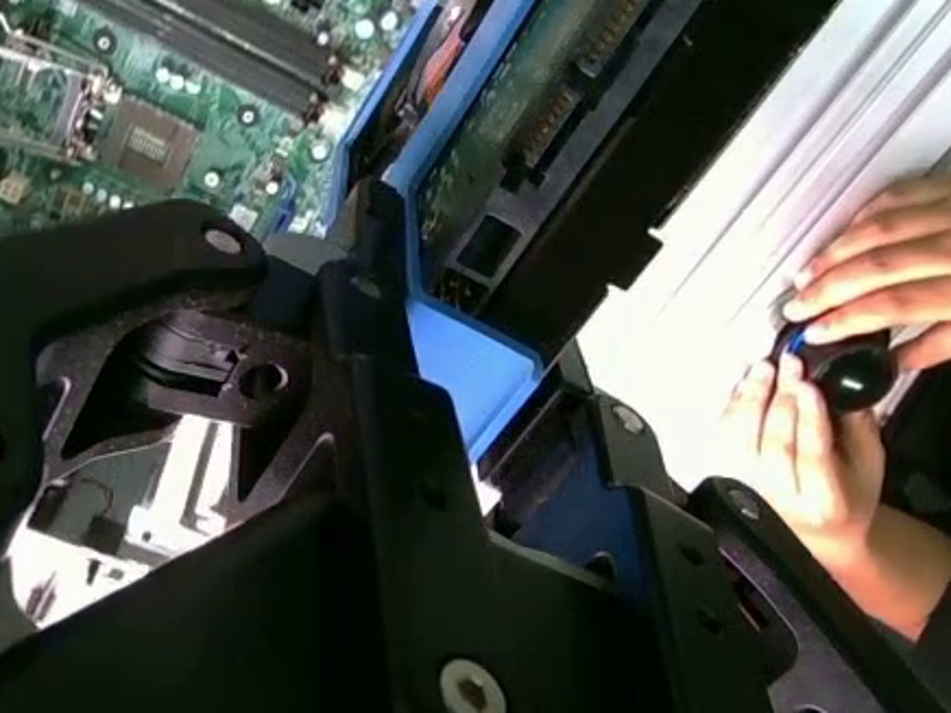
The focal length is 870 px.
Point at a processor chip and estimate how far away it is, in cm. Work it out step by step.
Position in the image: (147, 142)
Edges: (111, 127), (185, 164)
Span in the image = sqrt((185 - 111)**2 + (164 - 127)**2) = 83 px
Physical span ~ 4.0 cm
Depth = focal length * physical span / span in the image = 870 * 4.0 / 83 = 41.9 cm
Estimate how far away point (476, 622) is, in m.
0.072
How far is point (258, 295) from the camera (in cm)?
11.5
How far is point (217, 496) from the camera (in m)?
0.449
